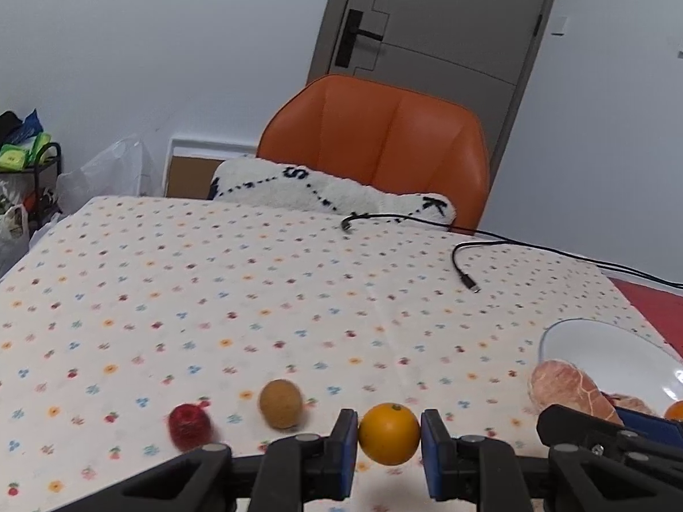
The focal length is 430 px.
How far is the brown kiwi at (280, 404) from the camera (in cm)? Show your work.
Real size ≈ 2.5 cm
Opposite edges: (260, 412), (303, 397)
Size in the image = √((303 − 260)² + (412 − 397)²) = 46 px
Depth = focal length × real size ÷ size in the image = 430 × 2.5 ÷ 46 = 23.4 cm
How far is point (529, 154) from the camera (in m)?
1.55
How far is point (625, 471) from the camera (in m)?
0.08
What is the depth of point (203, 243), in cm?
36.9
